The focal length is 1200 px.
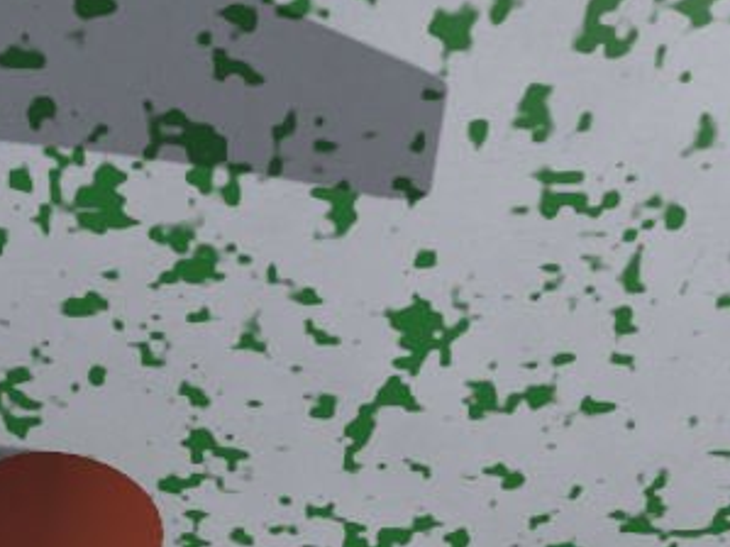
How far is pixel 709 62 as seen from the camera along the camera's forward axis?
0.139 m

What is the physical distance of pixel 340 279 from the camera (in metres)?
0.152

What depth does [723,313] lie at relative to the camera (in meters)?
0.158

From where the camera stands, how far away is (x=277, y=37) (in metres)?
0.134

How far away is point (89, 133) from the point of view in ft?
0.456

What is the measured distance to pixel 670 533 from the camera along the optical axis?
18.1 centimetres

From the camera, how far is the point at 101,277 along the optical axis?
0.493 feet
